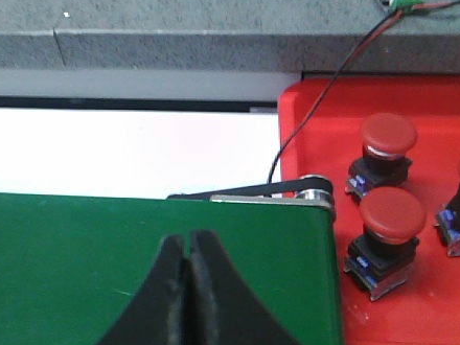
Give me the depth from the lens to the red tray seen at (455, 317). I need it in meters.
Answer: 0.336 meters
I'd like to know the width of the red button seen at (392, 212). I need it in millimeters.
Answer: 36 millimeters
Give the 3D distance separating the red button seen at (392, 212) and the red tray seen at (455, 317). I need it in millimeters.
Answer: 92 millimeters
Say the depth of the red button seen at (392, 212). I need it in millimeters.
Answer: 309 millimeters
